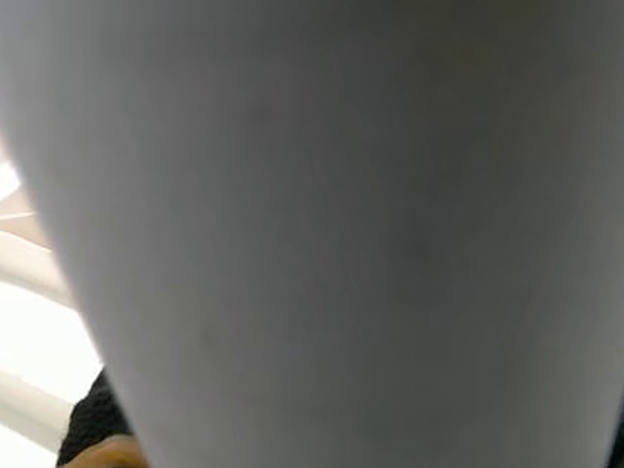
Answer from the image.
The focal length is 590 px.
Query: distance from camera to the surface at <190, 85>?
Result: 0.041 meters
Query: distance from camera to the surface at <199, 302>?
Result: 0.051 meters
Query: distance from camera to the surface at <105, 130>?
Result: 0.045 meters
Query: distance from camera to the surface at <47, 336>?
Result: 0.269 meters
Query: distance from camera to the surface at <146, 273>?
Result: 0.052 meters
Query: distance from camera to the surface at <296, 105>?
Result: 0.041 meters
